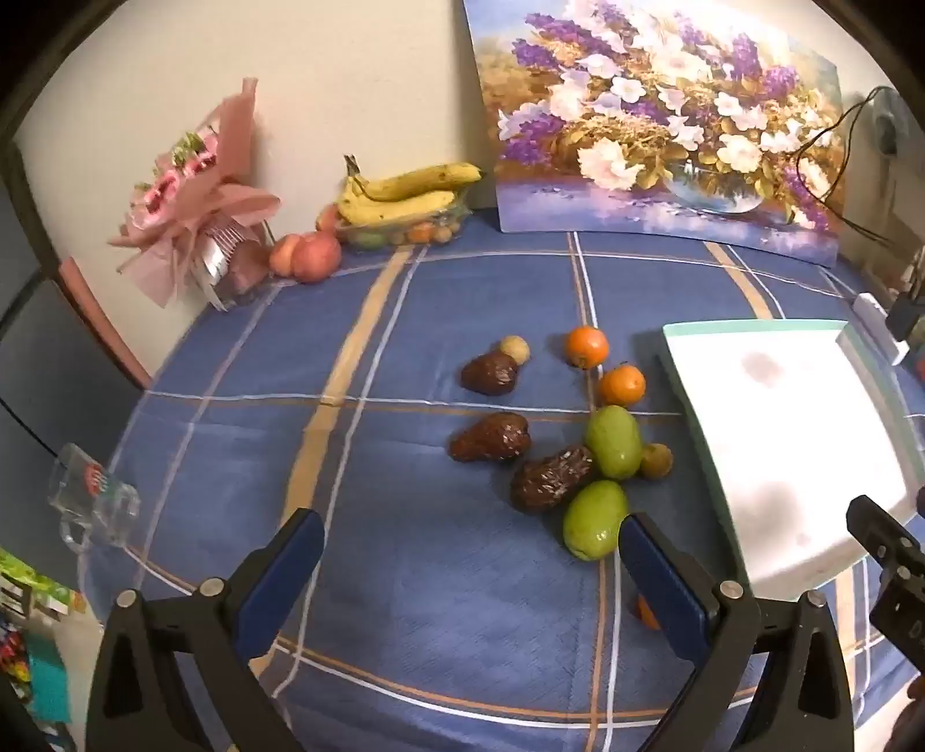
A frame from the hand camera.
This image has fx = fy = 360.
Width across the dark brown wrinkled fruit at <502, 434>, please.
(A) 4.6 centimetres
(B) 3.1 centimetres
B
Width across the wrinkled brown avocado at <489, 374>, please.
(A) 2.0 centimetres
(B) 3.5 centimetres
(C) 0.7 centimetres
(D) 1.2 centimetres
B
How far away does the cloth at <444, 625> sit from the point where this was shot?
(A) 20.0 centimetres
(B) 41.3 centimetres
A
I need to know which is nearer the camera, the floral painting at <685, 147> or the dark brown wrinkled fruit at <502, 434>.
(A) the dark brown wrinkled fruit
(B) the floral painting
A
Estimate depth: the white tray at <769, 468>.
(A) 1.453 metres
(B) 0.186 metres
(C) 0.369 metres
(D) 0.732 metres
B
